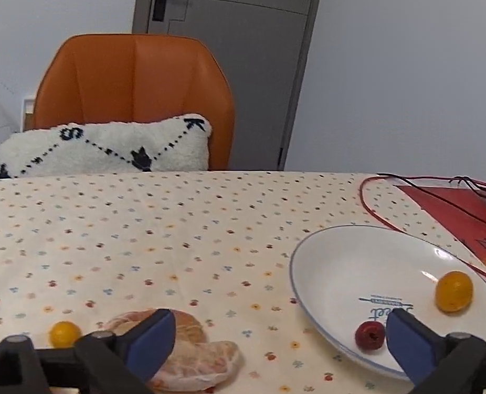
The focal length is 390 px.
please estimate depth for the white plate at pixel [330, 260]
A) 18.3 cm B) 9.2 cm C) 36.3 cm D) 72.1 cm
C
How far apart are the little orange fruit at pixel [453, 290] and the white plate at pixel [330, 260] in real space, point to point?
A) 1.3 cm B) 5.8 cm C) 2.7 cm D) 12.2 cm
D
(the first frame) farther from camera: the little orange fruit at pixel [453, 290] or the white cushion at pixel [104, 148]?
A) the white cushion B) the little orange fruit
A
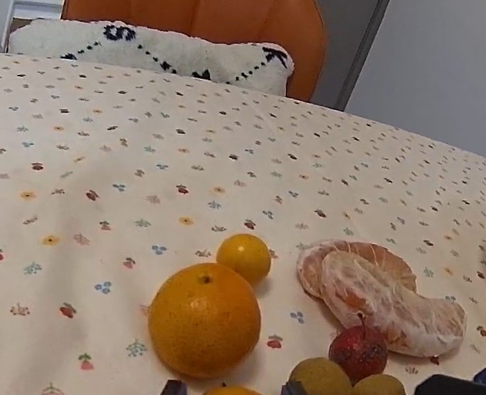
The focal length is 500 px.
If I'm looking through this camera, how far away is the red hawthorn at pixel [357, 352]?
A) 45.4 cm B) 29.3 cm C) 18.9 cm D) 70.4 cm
C
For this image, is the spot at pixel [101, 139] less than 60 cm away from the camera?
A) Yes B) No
A
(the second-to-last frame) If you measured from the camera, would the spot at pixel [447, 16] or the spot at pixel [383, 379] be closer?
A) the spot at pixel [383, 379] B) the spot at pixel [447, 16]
A
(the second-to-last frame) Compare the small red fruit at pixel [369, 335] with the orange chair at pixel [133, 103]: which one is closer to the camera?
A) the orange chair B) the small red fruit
B
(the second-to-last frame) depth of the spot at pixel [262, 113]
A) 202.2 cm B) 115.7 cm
A
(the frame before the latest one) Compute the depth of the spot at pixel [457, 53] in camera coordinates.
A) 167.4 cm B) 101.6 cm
B
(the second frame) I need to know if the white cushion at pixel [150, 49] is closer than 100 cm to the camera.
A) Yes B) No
A
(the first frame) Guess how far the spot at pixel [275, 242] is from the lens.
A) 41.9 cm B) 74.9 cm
A
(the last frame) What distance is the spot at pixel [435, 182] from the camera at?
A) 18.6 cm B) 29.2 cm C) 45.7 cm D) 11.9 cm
C
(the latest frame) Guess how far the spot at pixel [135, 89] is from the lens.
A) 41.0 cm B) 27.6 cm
A
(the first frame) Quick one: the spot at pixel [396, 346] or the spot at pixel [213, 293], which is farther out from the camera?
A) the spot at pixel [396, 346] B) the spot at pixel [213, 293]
B
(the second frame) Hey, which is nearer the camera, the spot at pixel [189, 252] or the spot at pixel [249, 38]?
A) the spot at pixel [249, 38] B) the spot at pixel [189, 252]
B
